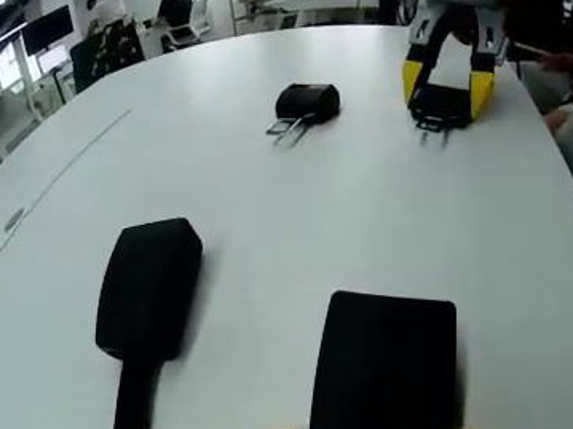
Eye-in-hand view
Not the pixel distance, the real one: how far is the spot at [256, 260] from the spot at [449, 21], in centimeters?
They're about 30.8 centimeters apart.
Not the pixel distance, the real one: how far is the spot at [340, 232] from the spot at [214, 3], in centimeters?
They're about 477.7 centimeters apart.
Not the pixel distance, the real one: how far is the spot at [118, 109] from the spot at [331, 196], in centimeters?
They're about 45.0 centimeters apart.
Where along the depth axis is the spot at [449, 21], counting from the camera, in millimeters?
Depth: 285 millimeters.
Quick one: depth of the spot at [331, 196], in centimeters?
21.2 centimeters from the camera.
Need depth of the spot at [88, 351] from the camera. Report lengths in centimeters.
Looks like 16.2 centimeters.
